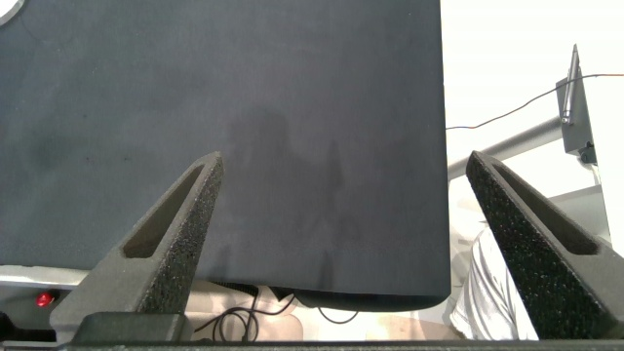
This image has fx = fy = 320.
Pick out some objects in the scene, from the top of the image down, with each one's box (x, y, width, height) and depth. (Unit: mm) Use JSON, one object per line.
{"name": "grey metal bracket", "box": [556, 78, 41, 86], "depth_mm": 590}
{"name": "black cable", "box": [194, 295, 100, 46], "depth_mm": 977}

